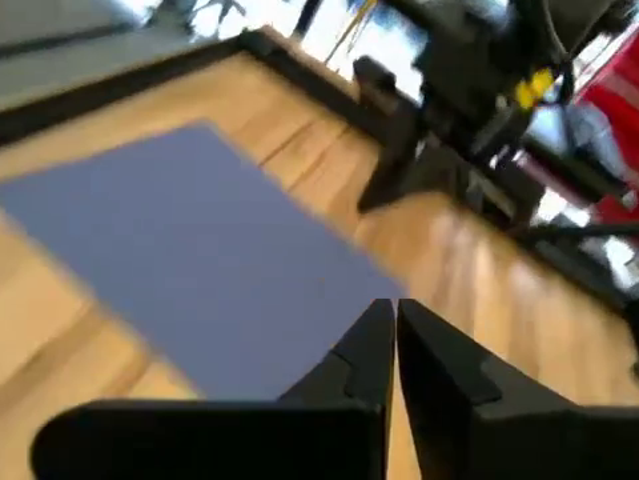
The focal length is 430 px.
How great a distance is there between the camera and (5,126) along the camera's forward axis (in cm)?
35.6

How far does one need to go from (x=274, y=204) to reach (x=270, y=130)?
0.429 feet

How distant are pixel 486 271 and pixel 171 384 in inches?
16.57

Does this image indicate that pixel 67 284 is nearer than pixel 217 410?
No

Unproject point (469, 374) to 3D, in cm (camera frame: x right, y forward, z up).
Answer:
(2.3, 6.5, -2.1)

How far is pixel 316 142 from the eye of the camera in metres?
0.573

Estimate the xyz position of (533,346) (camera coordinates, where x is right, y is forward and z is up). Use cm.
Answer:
(25.8, 50.0, -12.8)

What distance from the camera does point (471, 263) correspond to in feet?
1.818

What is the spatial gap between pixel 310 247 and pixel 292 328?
0.334 feet

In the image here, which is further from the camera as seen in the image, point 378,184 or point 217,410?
point 378,184

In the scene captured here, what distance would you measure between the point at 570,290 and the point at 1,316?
0.680m

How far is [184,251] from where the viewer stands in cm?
36.7

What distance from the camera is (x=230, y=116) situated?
521 mm

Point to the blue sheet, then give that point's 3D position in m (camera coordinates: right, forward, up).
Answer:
(187, 254), at (-0.109, 0.366, -0.012)

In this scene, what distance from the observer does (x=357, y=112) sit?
2.107ft

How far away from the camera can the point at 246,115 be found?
1.769ft

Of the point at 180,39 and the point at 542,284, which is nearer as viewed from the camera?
the point at 542,284

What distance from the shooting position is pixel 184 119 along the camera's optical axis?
48.1 cm
